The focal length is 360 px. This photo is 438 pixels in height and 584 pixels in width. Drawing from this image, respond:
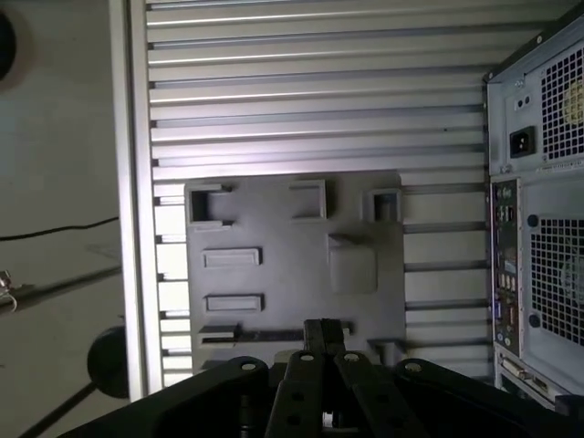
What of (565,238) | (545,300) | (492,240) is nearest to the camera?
(565,238)

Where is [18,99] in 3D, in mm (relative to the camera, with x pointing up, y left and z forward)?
(395, 880, 1146)

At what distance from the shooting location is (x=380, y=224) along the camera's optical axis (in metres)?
0.359

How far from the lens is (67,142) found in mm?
1146

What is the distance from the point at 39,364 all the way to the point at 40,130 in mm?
767

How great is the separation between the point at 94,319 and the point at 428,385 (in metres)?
1.298

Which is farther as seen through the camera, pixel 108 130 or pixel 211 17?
pixel 108 130

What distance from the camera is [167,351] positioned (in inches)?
14.72

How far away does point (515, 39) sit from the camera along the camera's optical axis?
0.354 meters

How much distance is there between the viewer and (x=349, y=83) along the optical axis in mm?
361

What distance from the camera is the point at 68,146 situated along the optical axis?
3.761 ft

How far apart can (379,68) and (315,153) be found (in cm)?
10.6

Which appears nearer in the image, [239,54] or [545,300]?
[545,300]

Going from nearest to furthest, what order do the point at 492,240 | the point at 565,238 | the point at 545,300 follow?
the point at 565,238 < the point at 545,300 < the point at 492,240

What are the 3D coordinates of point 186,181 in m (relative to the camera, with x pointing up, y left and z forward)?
(0.043, 0.108, 0.369)

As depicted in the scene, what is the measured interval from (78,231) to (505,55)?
1224 millimetres

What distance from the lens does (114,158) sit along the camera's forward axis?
45.22 inches

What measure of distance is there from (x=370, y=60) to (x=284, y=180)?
0.485 ft

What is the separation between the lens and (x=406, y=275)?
36.5 cm

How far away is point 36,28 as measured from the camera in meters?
1.137

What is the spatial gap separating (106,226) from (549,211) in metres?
1.192

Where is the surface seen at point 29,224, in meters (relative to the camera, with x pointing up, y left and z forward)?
(-0.007, 0.855, 1.159)

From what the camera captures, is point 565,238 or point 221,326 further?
point 221,326
